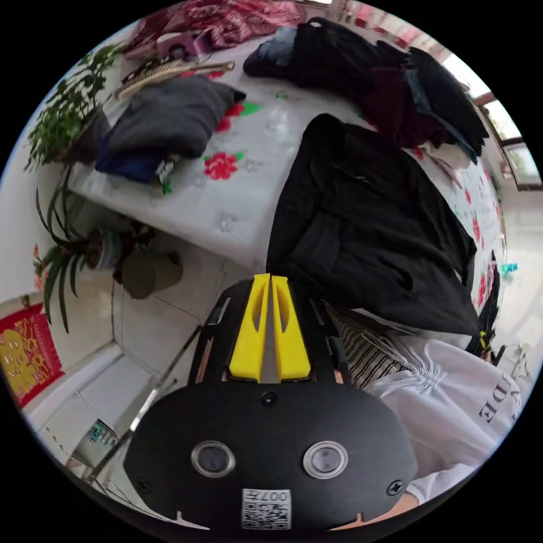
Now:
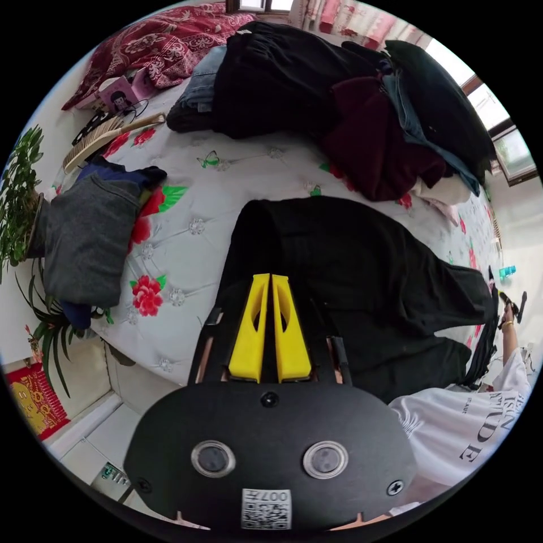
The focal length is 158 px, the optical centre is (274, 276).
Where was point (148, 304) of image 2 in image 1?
[221, 171]
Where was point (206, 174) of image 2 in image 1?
[278, 102]
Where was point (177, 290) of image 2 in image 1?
[252, 162]
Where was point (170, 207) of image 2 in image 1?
[249, 114]
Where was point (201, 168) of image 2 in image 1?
[273, 98]
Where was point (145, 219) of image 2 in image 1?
[228, 118]
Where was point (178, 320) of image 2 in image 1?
[249, 183]
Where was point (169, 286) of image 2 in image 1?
[246, 159]
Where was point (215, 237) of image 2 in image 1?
[288, 135]
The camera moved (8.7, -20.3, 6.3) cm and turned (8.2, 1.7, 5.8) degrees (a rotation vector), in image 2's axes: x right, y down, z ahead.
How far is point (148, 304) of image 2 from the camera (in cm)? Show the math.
Same point in image 1: (221, 171)
Lens distortion: too large to triangulate
Depth by eye ≈ 22.3 cm
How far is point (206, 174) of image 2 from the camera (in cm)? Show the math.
Same point in image 1: (278, 102)
Lens distortion: too large to triangulate
Depth by eye ≈ 24.4 cm
